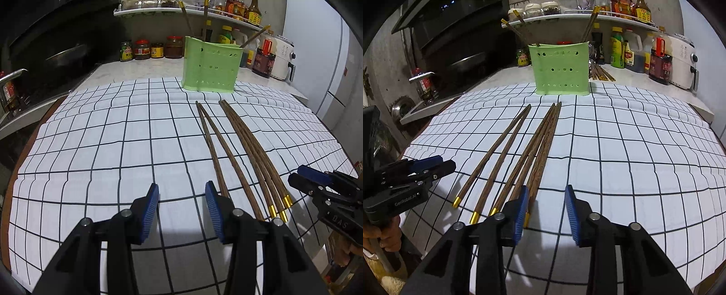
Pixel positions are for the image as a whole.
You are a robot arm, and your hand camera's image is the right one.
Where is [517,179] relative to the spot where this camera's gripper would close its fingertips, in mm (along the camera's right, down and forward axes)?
(-35, -8, 33)

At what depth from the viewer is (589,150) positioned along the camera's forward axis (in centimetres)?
18.4

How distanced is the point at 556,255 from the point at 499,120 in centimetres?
25.5

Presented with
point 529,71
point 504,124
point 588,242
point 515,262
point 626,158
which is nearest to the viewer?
point 588,242

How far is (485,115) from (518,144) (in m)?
0.15

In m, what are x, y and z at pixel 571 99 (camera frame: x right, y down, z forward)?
(0.056, -0.120, 0.285)

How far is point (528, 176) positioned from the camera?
0.544ft

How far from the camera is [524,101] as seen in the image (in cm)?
30.5

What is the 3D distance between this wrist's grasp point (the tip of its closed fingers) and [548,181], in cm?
3.0

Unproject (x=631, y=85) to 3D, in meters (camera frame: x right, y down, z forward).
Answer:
(0.290, -0.235, 0.365)

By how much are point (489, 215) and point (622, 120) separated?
25.7cm

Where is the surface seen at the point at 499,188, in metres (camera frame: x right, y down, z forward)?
(-0.056, 0.040, 0.160)

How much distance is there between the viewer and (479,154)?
204mm

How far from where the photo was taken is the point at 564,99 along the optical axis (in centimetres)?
28.7

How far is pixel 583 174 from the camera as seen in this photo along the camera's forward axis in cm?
15.9

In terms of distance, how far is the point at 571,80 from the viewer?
0.29 m

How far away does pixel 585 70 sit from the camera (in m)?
0.27

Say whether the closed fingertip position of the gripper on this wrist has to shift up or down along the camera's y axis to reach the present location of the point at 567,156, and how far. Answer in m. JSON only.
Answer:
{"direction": "up", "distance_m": 0.034}

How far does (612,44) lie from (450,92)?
899 mm

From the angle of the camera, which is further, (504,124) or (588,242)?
(504,124)

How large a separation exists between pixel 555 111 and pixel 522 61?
631mm

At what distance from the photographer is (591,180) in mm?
151

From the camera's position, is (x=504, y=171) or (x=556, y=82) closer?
(x=504, y=171)

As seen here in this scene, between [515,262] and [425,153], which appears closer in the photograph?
[515,262]

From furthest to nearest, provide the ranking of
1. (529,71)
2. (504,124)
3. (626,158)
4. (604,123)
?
(529,71), (504,124), (604,123), (626,158)

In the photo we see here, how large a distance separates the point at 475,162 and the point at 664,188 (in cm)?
26.7

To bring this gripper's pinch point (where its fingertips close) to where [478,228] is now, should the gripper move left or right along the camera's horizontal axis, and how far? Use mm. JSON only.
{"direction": "left", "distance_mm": 41}
